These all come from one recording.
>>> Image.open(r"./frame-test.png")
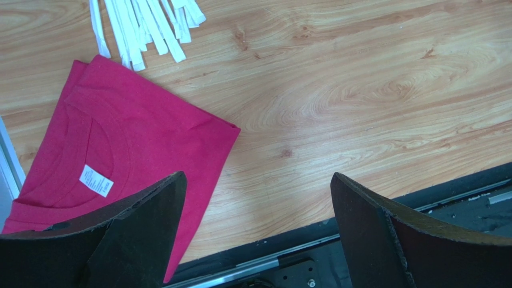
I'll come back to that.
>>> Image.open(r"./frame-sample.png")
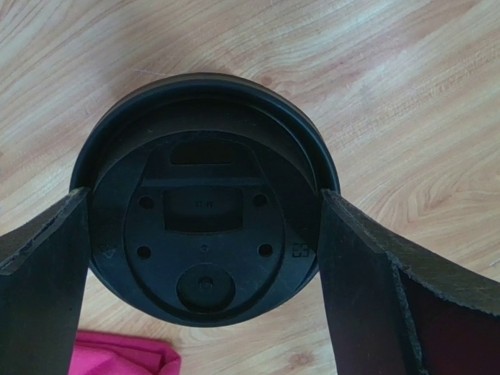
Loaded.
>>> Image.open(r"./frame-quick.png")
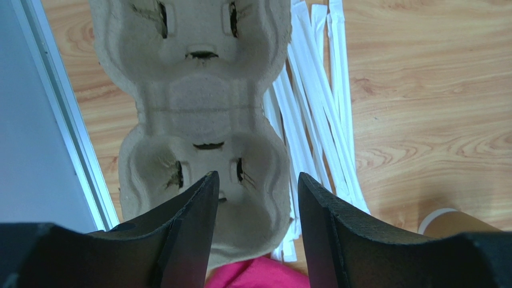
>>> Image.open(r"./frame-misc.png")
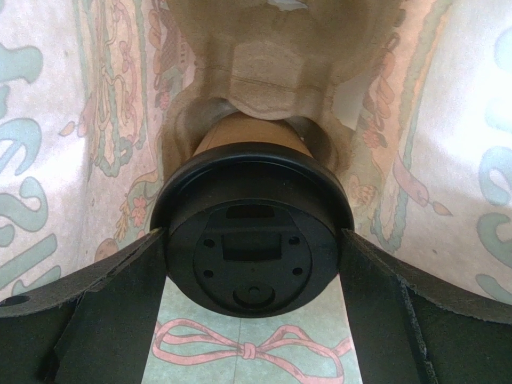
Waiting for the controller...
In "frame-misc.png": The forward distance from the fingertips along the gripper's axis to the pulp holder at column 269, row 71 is 0.082 m.
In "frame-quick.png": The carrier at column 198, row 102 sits 0.056 m from the gripper's fingertips.
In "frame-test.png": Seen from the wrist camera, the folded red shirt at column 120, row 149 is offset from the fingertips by 0.179 m left.
